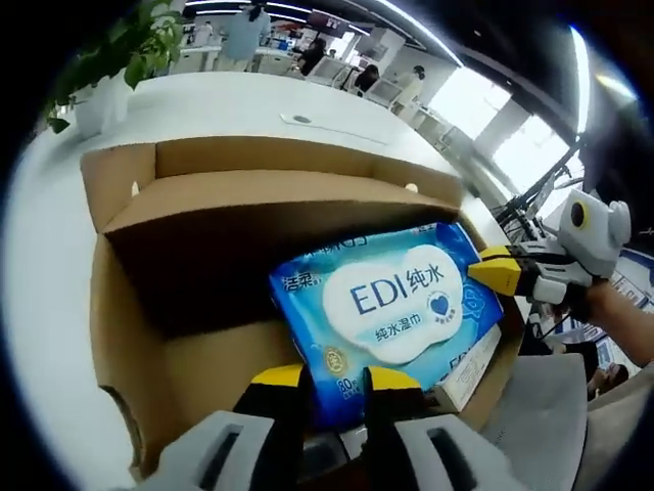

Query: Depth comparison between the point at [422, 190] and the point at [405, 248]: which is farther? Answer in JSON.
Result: {"value": "point at [422, 190]"}
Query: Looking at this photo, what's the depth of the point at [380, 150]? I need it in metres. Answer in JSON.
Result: {"value_m": 0.443}
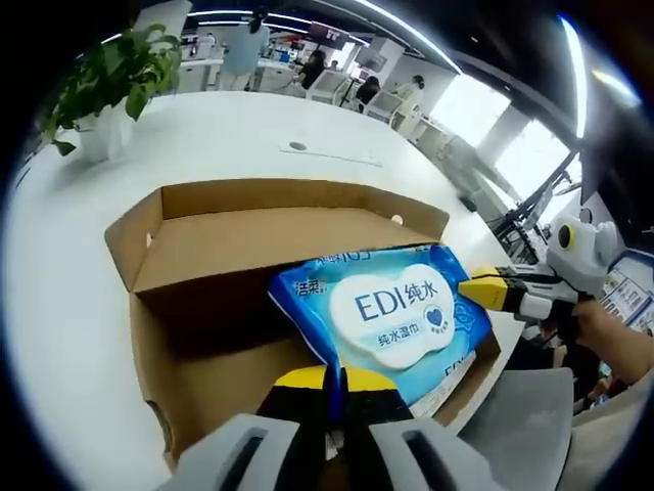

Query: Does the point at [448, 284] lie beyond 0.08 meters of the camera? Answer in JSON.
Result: {"value": true}
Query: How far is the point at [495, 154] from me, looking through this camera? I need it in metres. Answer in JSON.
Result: {"value_m": 2.925}
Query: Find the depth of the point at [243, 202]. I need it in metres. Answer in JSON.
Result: {"value_m": 0.236}
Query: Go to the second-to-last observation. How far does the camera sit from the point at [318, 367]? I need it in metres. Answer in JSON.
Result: {"value_m": 0.103}
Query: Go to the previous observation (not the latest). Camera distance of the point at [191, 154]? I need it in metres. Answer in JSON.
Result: {"value_m": 0.158}
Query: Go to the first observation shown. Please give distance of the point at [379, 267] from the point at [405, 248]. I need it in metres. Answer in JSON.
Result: {"value_m": 0.031}
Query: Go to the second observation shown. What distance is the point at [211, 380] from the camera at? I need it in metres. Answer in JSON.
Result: {"value_m": 0.142}
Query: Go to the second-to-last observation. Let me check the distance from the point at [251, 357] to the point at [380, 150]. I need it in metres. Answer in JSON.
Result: {"value_m": 0.483}
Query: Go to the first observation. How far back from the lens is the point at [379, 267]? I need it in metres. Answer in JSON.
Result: {"value_m": 0.143}
